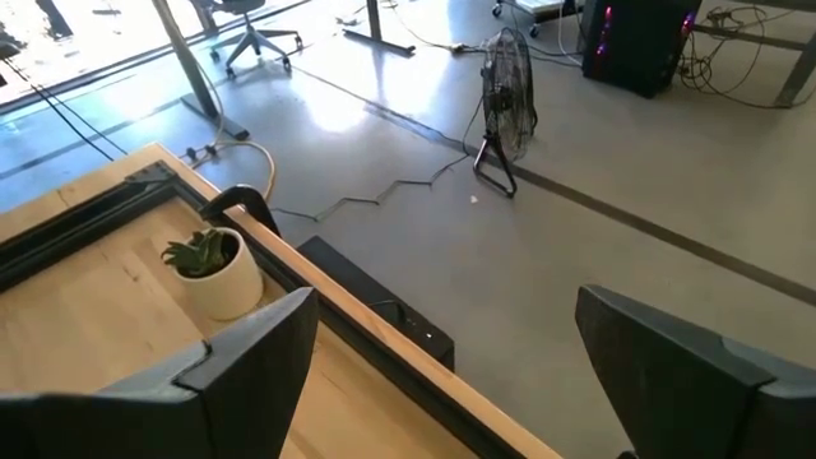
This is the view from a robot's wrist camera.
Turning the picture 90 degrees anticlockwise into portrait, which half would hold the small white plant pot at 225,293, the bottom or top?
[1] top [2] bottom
2
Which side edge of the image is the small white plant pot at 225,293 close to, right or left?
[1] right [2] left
2
